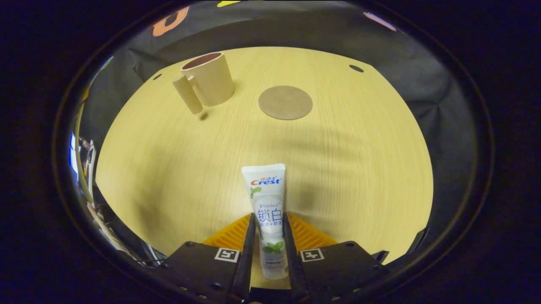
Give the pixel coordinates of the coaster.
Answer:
[285,102]

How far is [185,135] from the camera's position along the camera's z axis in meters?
0.241

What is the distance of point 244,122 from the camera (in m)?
0.238

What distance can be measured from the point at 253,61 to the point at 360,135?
39.0 centimetres

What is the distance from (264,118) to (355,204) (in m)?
0.230

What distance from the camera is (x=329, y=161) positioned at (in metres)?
0.209

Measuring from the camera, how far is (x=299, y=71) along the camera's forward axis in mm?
285

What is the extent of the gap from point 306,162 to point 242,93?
0.212 meters

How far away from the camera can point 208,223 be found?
19.0 cm

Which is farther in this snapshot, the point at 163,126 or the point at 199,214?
the point at 163,126

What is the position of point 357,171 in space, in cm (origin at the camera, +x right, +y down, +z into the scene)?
(15.5, 1.2, 20.1)

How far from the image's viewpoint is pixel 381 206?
0.585 ft

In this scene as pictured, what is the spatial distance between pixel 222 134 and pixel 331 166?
0.644ft

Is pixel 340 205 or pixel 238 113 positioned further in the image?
pixel 238 113

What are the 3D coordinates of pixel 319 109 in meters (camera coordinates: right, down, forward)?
(0.104, -0.123, 0.240)

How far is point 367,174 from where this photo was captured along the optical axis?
198mm

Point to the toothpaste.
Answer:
(267, 202)

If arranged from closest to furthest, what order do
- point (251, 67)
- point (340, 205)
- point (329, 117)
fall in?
point (340, 205)
point (329, 117)
point (251, 67)

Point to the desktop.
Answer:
[169,160]

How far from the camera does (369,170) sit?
0.200 m
